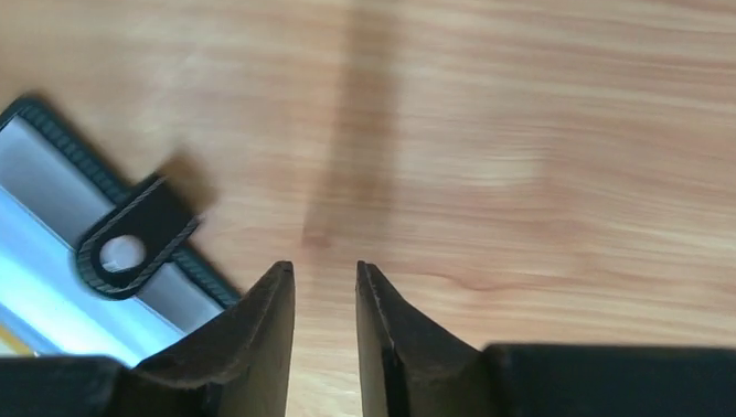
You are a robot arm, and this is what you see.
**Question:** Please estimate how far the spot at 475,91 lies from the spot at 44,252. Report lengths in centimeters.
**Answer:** approximately 14.7 centimeters

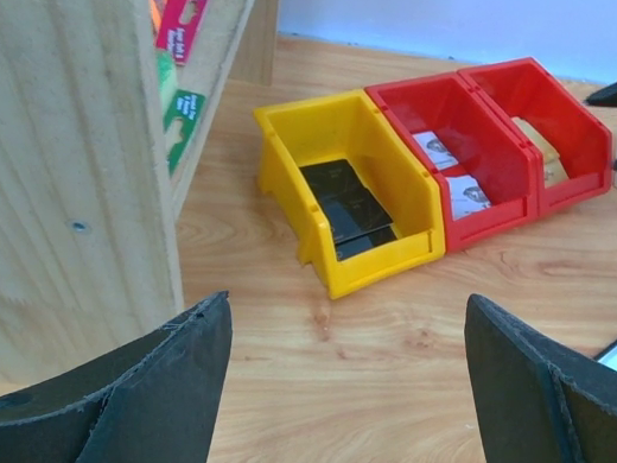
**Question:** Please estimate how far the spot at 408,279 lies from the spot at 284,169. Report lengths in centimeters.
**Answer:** approximately 15.5 centimeters

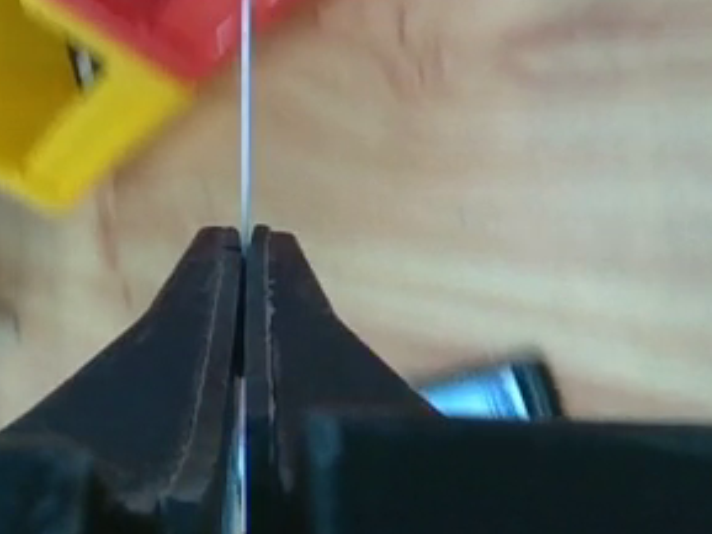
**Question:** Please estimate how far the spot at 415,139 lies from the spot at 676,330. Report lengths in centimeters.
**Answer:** approximately 9.8 centimeters

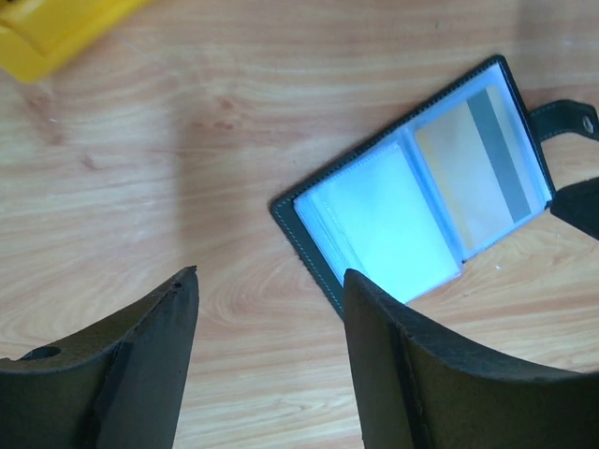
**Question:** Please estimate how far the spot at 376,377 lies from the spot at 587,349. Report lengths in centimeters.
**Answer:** approximately 29.4 centimeters

